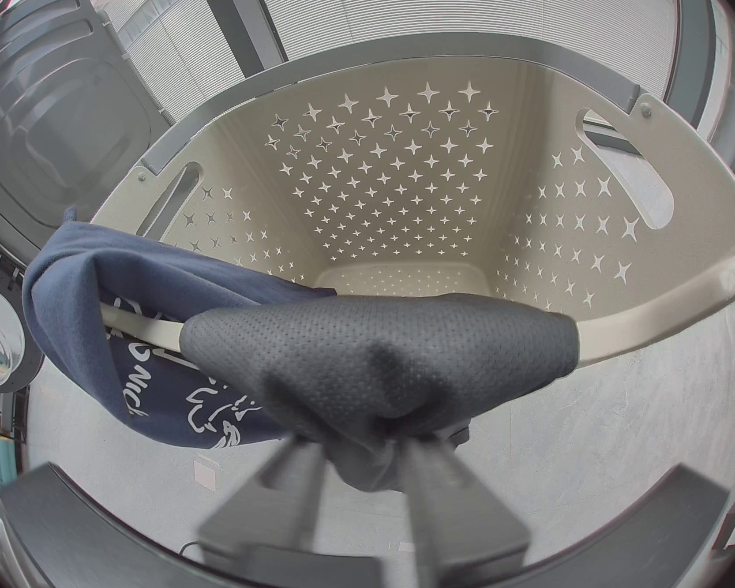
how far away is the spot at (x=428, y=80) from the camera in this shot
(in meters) Approximately 0.161 meters.
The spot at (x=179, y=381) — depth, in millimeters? Its depth is about 94 millimeters.
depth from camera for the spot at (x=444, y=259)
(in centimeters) Estimated at 41.4 centimeters.
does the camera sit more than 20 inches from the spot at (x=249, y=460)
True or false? False.
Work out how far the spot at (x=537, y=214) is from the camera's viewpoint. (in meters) 0.208 meters from the camera.
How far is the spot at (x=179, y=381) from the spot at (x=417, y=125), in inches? ~11.6 inches
